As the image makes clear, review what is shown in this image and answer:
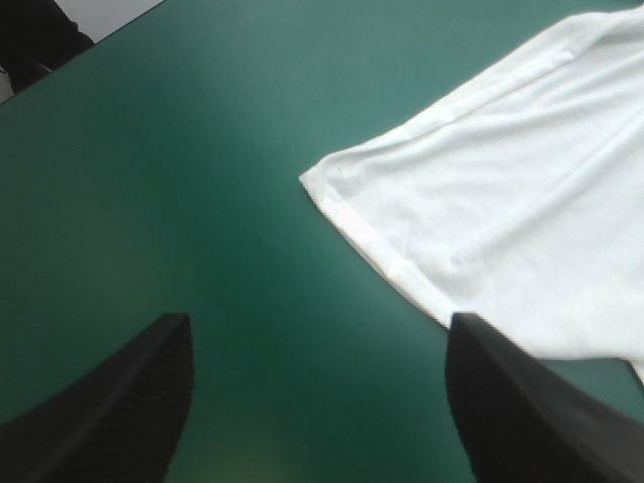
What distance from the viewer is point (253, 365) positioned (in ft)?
1.284

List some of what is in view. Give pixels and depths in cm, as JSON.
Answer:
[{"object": "T-shirt", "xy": [512, 201], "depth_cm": 38.7}]

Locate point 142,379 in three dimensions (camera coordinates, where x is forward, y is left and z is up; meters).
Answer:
(0.090, 0.031, -0.029)

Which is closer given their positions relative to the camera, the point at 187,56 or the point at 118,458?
the point at 118,458

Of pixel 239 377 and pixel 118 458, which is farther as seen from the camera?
pixel 239 377

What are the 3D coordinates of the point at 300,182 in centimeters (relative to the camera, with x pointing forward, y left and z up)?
(42.5, 1.5, 2.9)

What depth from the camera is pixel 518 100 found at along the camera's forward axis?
410 millimetres

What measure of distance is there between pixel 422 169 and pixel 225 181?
169 mm

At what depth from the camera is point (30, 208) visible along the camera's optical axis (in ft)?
1.524

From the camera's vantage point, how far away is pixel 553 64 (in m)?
0.408

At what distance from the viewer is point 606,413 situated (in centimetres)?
7.6

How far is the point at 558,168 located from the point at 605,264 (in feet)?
0.258

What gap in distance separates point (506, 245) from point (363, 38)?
0.725 ft

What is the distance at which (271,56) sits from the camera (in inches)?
18.24

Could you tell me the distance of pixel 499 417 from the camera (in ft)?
0.296

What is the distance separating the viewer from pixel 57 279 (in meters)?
0.441

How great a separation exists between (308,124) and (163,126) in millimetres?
137

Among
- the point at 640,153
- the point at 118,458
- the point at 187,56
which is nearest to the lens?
the point at 118,458
